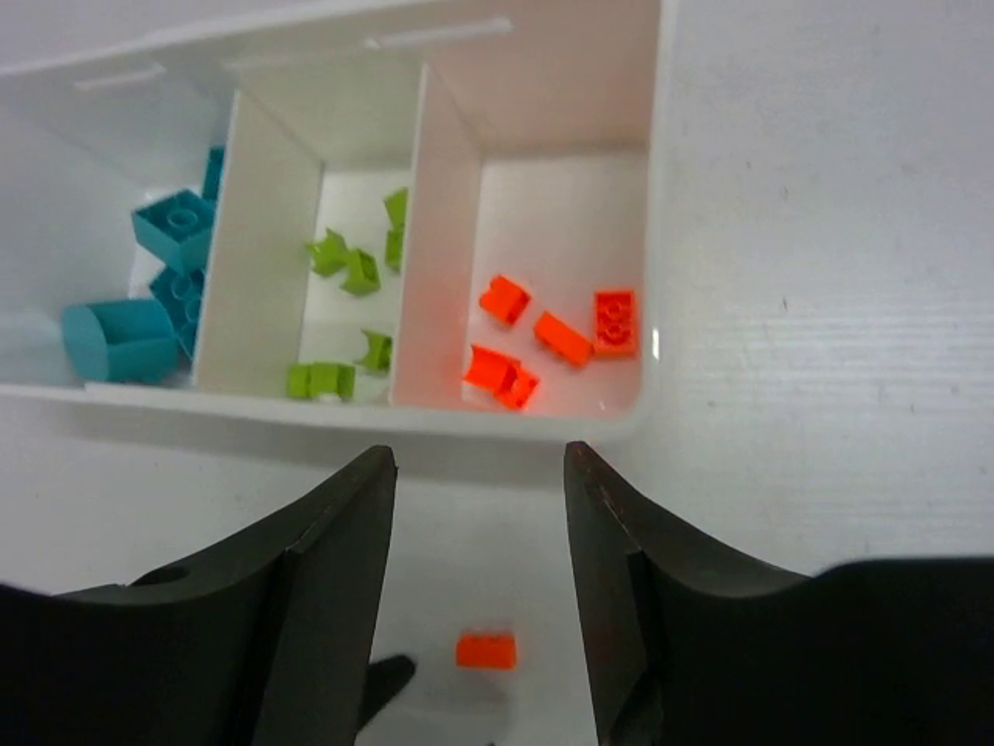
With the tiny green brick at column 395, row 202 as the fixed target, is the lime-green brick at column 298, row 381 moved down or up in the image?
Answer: Up.
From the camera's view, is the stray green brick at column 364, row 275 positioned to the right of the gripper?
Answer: No.
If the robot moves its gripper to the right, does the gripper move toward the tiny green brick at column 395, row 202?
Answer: No.
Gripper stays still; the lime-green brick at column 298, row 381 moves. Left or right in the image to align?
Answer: Right.
